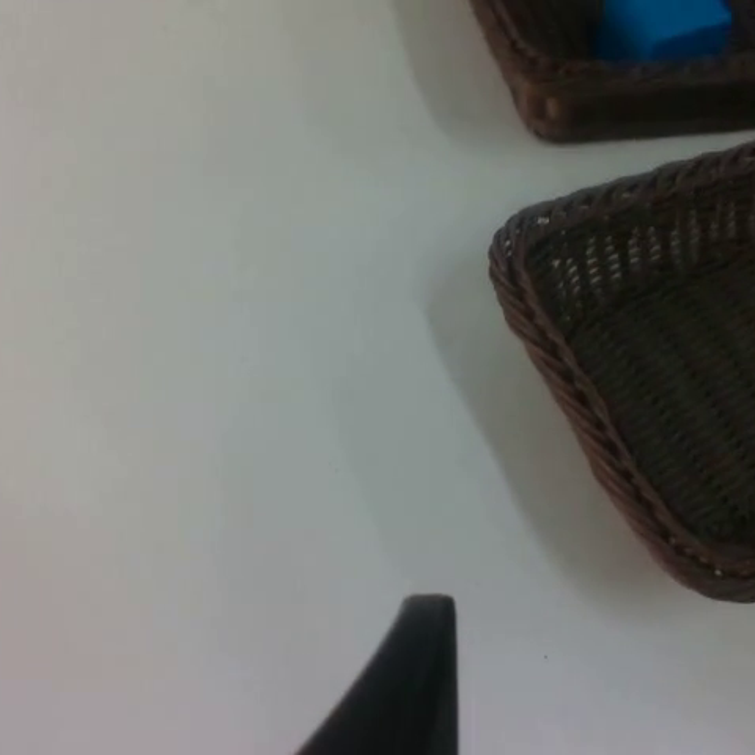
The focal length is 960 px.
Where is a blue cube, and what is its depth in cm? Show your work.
Position in the image: (639, 30)
Endpoints: (598, 30), (730, 30)
Size in pixels = 730 - 598 = 132 px
Real size ≈ 7.1 cm
Depth = focal length · real size / size in pixels = 960 · 7.1 / 132 = 51.6 cm
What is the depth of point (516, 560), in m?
0.409
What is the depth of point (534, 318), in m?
0.396
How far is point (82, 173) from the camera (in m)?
0.479
